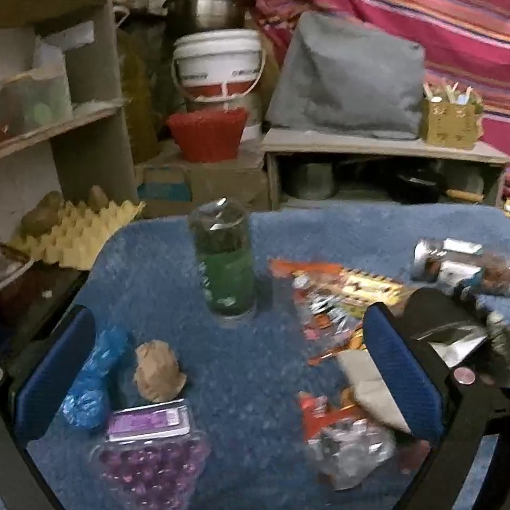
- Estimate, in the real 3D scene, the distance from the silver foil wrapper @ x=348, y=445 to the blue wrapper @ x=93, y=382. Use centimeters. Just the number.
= 20.0
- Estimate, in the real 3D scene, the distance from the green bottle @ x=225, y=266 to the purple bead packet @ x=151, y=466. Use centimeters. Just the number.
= 19.0
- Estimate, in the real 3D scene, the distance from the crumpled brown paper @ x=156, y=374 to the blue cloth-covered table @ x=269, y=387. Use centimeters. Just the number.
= 10.1
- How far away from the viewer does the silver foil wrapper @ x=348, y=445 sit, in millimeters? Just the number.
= 144
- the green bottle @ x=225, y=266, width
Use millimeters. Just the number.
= 53
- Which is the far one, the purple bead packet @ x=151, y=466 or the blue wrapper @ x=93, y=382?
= blue wrapper
